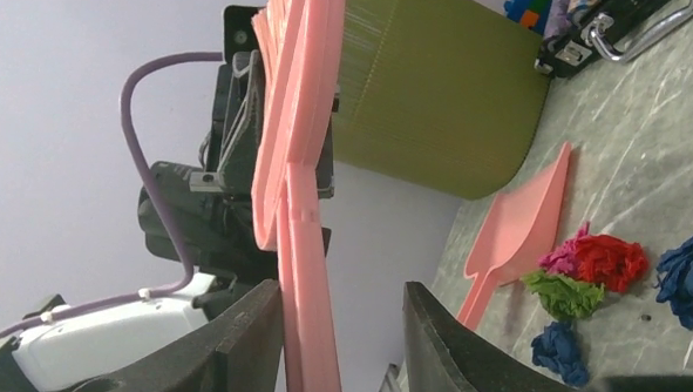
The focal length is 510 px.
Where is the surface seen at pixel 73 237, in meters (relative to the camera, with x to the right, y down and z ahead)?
(-0.406, 0.062, 0.763)

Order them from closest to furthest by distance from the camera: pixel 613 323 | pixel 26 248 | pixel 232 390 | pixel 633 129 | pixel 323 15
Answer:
pixel 232 390
pixel 323 15
pixel 613 323
pixel 633 129
pixel 26 248

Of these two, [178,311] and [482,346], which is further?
[178,311]

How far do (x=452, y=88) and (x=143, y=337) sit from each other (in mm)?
396

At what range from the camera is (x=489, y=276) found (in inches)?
18.34

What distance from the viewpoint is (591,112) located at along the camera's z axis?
1.513 ft

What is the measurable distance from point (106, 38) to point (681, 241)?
2.535 ft

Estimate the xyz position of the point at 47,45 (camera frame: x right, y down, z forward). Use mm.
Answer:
(-436, -219, 764)

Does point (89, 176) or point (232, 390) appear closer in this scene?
point (232, 390)

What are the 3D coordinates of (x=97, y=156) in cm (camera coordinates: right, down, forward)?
(-36.8, -5.7, 76.6)

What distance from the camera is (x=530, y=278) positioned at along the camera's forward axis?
36.0 centimetres

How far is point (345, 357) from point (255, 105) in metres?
0.62

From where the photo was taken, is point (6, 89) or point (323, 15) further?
point (6, 89)

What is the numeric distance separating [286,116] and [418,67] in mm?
436

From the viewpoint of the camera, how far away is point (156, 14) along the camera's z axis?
30.38 inches

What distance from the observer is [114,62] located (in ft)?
2.52

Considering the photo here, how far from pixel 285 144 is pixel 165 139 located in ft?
2.23

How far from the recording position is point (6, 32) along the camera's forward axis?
2.497ft

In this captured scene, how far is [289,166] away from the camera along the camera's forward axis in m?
0.14

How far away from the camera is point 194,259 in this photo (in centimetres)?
38.8

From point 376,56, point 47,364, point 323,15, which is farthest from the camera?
point 376,56

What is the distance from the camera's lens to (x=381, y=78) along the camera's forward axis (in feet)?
1.83

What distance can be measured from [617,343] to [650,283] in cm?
4.3
